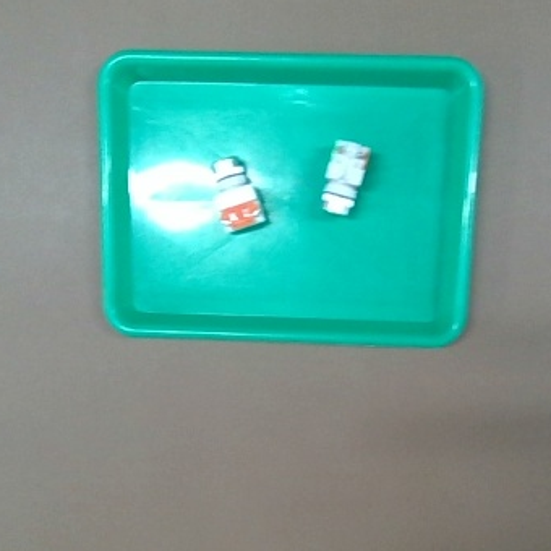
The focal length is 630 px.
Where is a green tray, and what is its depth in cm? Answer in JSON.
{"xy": [269, 279], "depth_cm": 60.2}
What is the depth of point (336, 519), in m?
0.647
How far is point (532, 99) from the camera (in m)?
0.563
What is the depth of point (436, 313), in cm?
59.8
